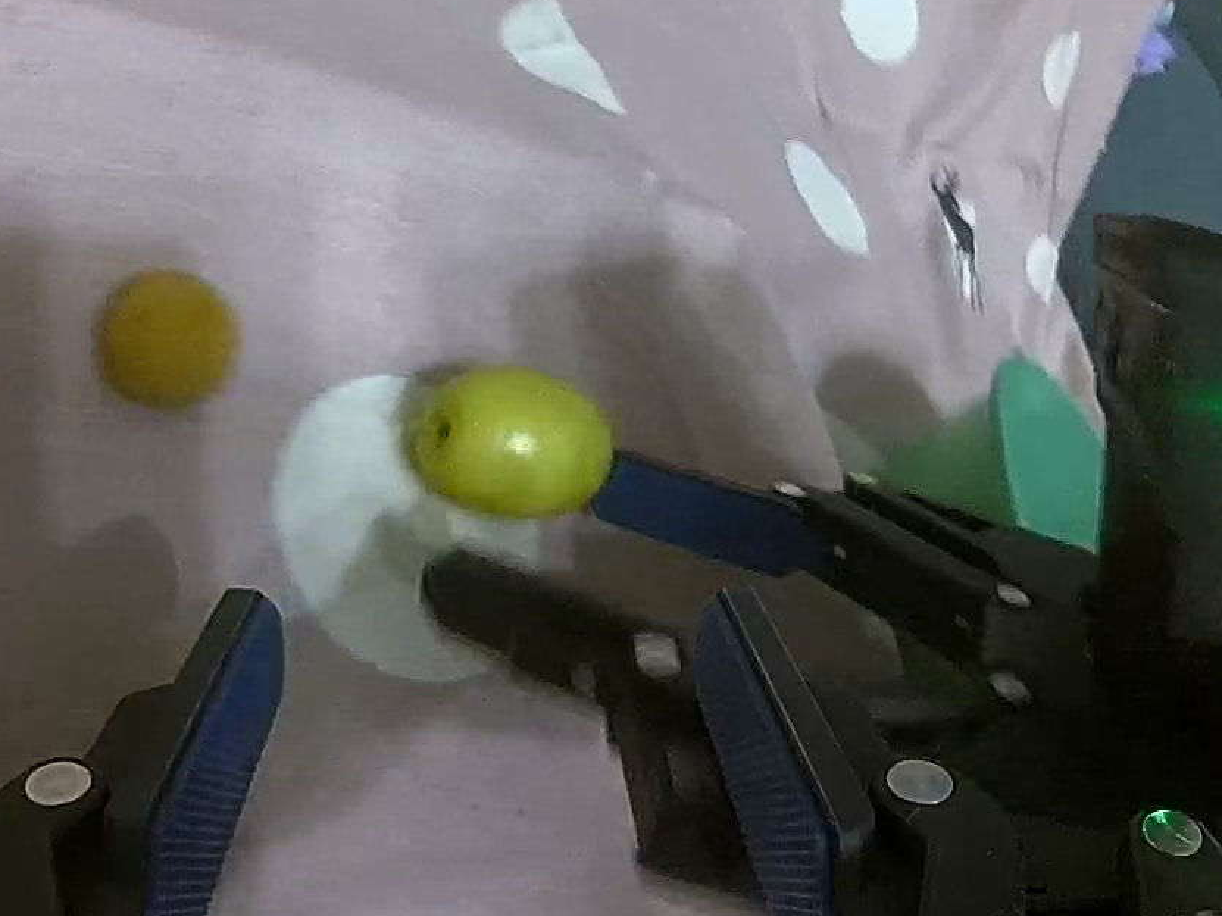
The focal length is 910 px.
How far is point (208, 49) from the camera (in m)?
0.182
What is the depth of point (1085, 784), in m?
0.095
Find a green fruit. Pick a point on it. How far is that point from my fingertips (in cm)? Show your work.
Where the fingertips would meet: pixel (494, 605), depth ≈ 13.1 cm
Green fruit: pixel (508, 444), depth ≈ 18.8 cm
Forward = object depth − fingertip depth = 18.8 − 13.1 = 5.7 cm
Right of the fingertips ≈ 0.3 cm
Down from the fingertips ≈ -1.9 cm
Straight-line distance = √(forward² + right² + down²) = √(5.7² + 0.3² + (-1.9)²) = 6.0 cm
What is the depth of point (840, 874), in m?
0.064
